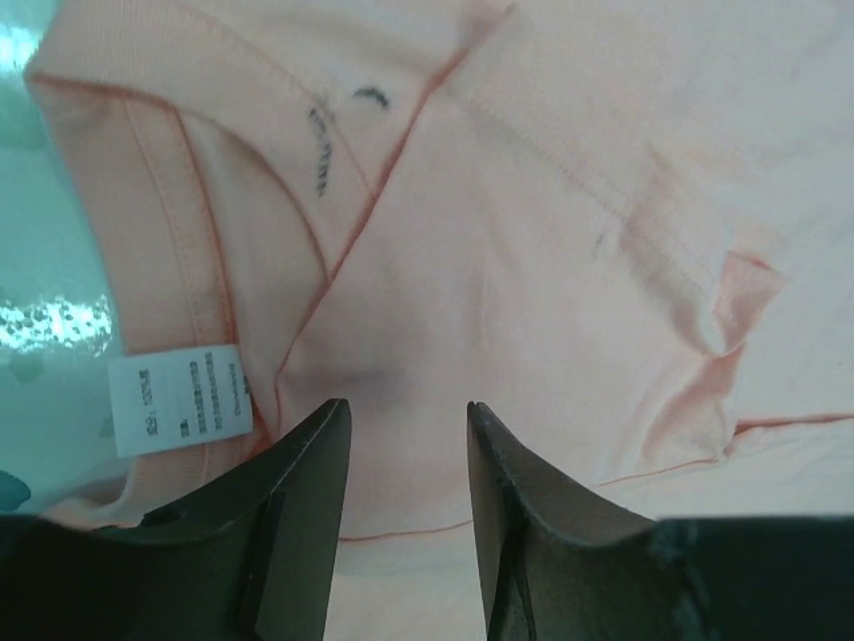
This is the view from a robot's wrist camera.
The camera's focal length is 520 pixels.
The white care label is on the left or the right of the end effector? Left.
